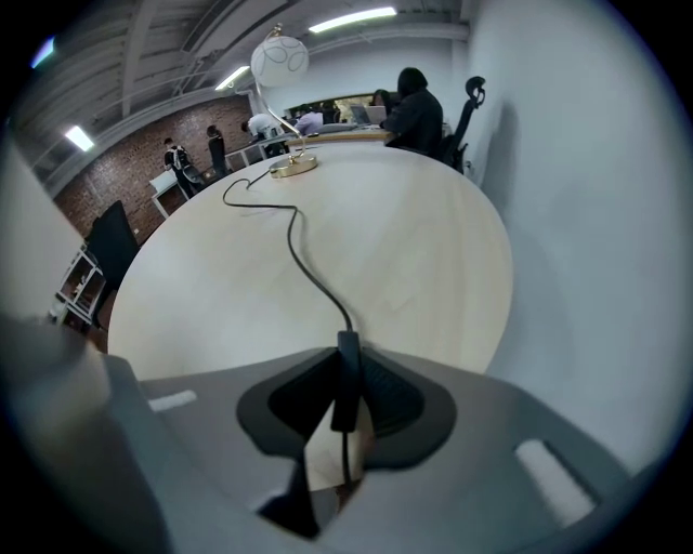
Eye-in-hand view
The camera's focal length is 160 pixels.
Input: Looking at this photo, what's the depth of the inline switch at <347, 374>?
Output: The inline switch at <347, 374> sits about 9.6 centimeters away.
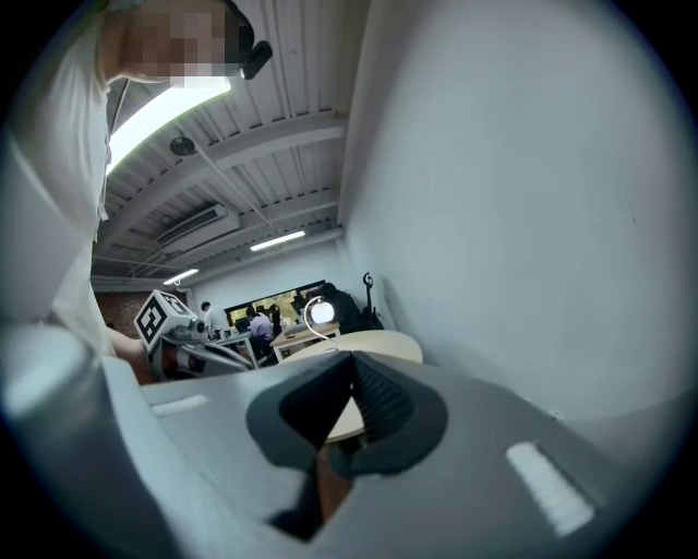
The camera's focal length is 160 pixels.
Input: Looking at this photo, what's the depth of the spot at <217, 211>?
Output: The spot at <217, 211> sits about 200.8 centimeters away.
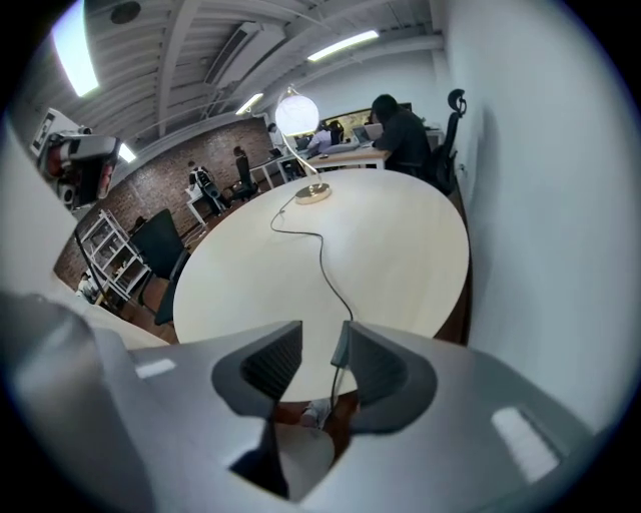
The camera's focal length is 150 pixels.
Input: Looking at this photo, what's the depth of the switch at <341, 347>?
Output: The switch at <341, 347> sits about 16.7 centimeters away.
